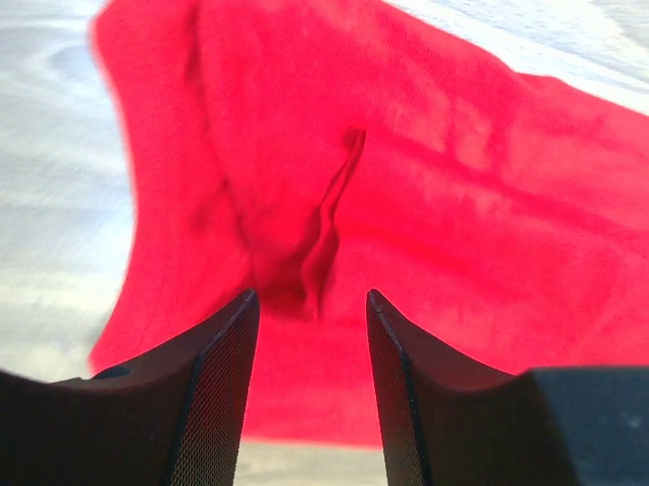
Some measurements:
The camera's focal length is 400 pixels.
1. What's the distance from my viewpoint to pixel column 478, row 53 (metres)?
0.176 metres.
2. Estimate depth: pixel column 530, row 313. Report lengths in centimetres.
22.4 centimetres.
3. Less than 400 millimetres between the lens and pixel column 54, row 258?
Yes.
